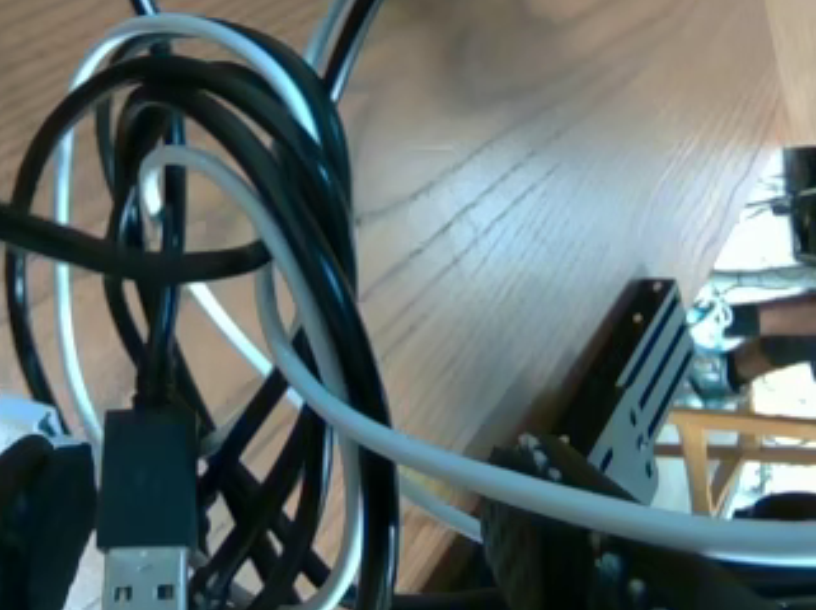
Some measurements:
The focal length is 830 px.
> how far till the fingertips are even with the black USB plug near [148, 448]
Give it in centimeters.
1.4
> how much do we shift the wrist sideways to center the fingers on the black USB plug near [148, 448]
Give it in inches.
left by 0.7
